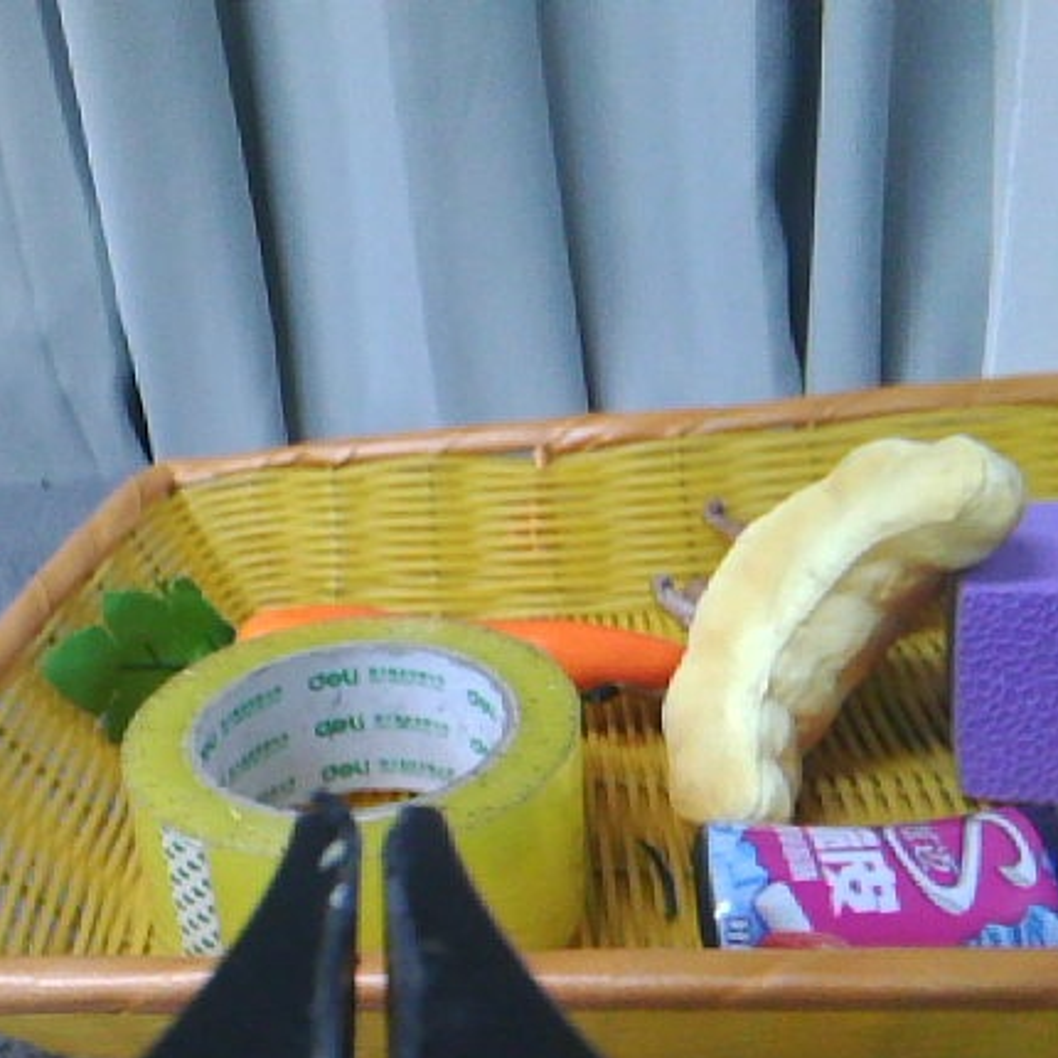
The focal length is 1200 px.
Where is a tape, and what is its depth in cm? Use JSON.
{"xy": [355, 766], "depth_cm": 34.9}
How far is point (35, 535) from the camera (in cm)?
59.7
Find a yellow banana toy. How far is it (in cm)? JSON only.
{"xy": [815, 618], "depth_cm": 31.2}
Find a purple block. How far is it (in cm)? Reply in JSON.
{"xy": [1049, 653], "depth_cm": 29.3}
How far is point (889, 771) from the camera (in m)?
0.33
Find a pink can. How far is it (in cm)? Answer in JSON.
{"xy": [906, 879], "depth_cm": 22.6}
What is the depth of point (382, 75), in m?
0.56
